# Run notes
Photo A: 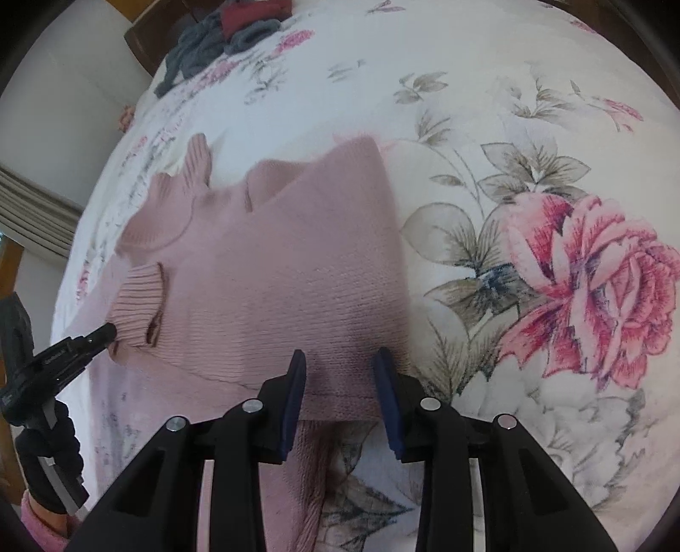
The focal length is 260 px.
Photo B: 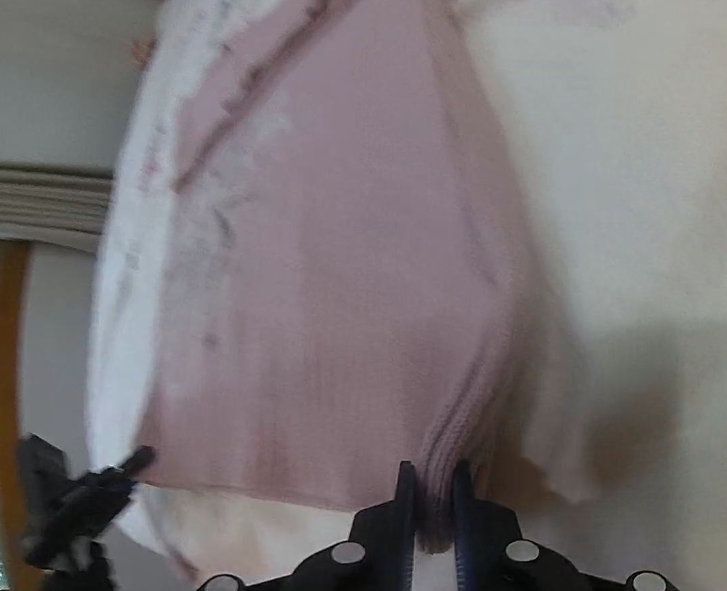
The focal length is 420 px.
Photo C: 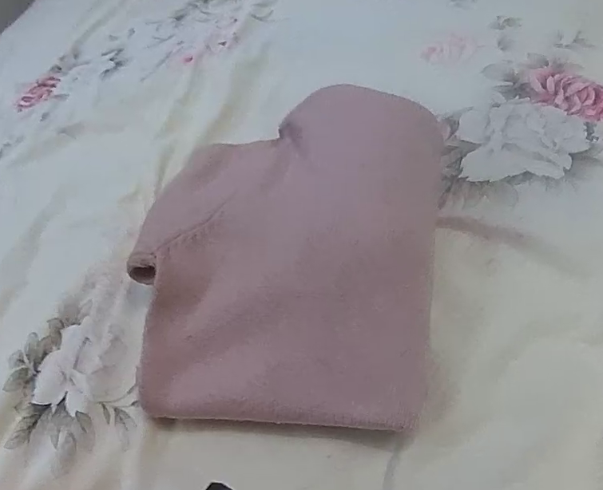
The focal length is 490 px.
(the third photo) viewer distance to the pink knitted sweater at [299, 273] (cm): 34.4
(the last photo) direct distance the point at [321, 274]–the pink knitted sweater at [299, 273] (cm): 1.6
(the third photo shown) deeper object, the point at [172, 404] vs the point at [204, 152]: point at [204, 152]
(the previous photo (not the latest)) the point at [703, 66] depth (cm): 7.8
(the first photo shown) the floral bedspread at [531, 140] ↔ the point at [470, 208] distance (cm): 7.0
